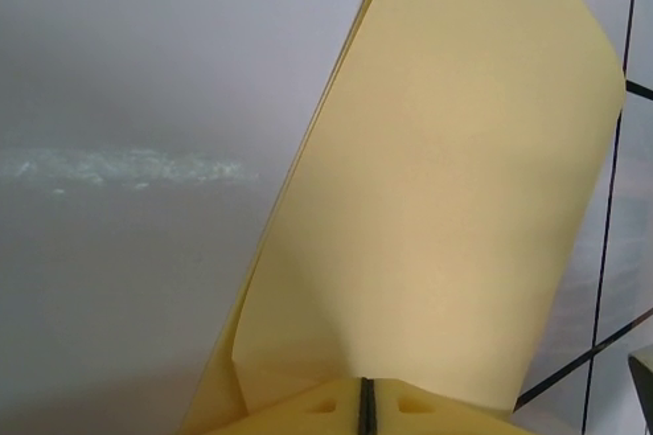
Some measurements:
How far do the fingertips need to slide left or right to match up with the paper seen at column 467, row 156?
A. right 2.2 cm
B. left 2.2 cm
A. right 2.2 cm
Checking: how far is the paper seen at column 467, row 156 from my camera right now?
A. 27.3 cm
B. 17.8 cm
C. 11.6 cm
C. 11.6 cm
